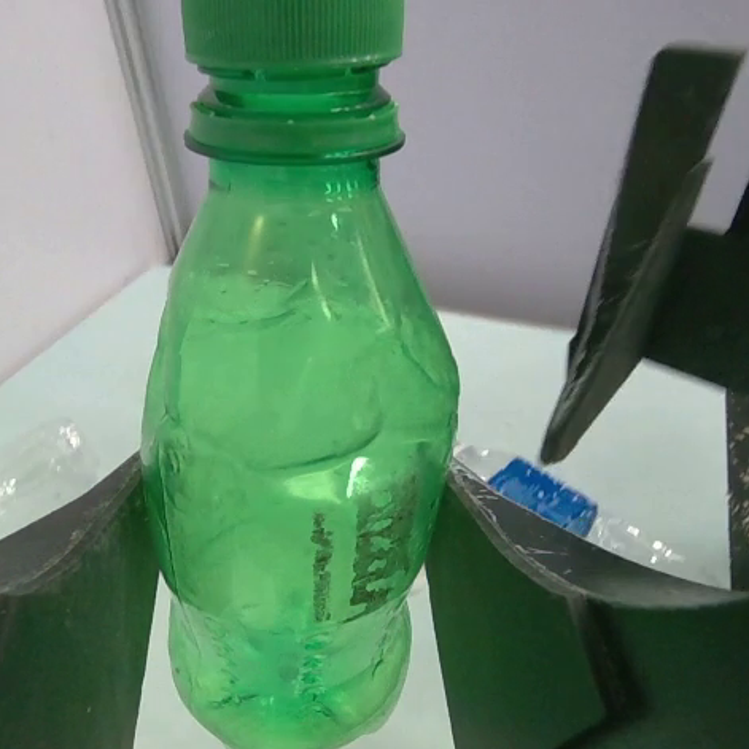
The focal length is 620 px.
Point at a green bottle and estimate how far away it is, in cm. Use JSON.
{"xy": [301, 412], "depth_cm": 9.6}
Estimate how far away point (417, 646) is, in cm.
41.1
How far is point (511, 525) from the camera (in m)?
0.098
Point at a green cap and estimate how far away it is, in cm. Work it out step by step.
Pixel: (229, 32)
Opposite edges: (185, 34), (401, 34)
Size in pixels = 401 - 185 = 216 px
Real size ≈ 3.0 cm
Depth = focal length · real size / size in pixels = 620 · 3.0 / 216 = 8.6 cm
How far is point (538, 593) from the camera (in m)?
0.076
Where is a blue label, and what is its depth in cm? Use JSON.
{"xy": [523, 484], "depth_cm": 44.5}
